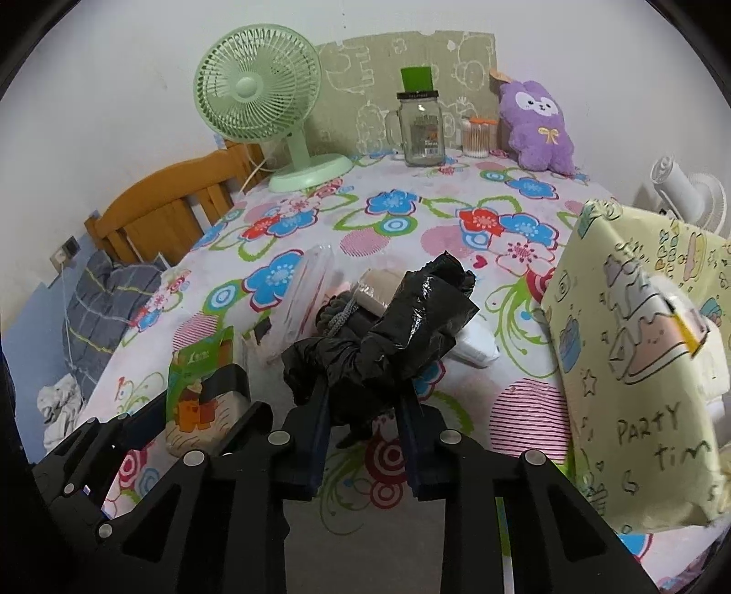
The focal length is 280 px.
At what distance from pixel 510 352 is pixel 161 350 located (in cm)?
31.2

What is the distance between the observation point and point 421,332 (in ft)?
0.32

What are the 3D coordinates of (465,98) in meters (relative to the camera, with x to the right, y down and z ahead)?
(0.212, -0.445, 0.428)

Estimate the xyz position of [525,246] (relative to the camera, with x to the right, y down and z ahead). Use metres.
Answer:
(0.161, -0.066, 0.240)

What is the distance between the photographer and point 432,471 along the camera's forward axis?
6.7 cm

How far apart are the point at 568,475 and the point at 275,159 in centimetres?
74.3

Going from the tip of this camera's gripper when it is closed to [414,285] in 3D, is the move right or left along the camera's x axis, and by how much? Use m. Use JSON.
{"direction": "right", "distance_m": 0.018}

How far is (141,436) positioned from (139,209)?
0.95 m

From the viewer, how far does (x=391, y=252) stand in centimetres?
26.7

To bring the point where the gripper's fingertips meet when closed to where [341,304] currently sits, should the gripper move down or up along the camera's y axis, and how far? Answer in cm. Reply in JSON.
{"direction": "up", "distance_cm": 4.2}

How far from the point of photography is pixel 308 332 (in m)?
0.18

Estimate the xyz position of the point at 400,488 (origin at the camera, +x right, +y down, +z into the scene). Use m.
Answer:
(0.019, 0.091, 0.126)

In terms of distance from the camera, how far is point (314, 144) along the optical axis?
55.6 centimetres

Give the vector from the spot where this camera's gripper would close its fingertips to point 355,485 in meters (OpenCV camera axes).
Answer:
(-0.005, 0.056, 0.002)

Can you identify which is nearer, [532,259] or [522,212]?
[532,259]

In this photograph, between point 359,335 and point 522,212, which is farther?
point 522,212

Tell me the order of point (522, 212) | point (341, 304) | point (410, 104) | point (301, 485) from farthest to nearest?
point (410, 104)
point (522, 212)
point (341, 304)
point (301, 485)

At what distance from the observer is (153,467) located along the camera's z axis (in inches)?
5.70

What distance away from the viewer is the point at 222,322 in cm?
24.3

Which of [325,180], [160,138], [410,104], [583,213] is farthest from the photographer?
[160,138]

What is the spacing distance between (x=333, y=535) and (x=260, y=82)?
49.6 centimetres

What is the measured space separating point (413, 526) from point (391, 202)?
0.35 m

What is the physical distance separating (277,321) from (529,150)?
486 millimetres

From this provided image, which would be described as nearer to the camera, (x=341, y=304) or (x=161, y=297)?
(x=341, y=304)

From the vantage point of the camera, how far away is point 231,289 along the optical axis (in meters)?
0.28

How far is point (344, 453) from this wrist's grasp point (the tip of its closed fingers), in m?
0.05

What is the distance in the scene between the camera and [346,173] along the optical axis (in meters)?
0.47
